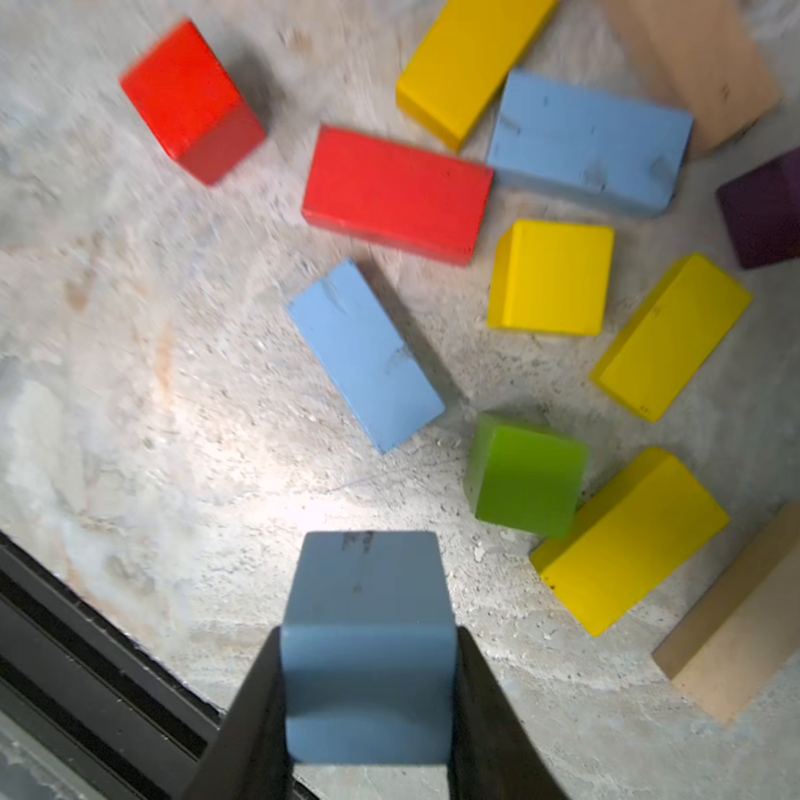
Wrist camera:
Q: Along whichever side is longest, how long is the blue block at (x=340, y=318), in cm?
A: My estimate is 5.9 centimeters.
Q: Can you tell how far the blue cube at (x=367, y=631) is from the camera, in cm?
A: About 7.8 centimeters.
Q: Tell me if the blue cube at (x=367, y=631) would slide into a 8 centimeters opening without touching the sides. (Y/N)
A: Y.
Q: gripper aperture needed for the blue block at (x=340, y=318), in cm?
A: Looks like 2.7 centimeters.
Q: longest dimension the red bar at (x=398, y=195)
(Unit: cm)
A: I'd put the red bar at (x=398, y=195) at 5.9 centimeters.
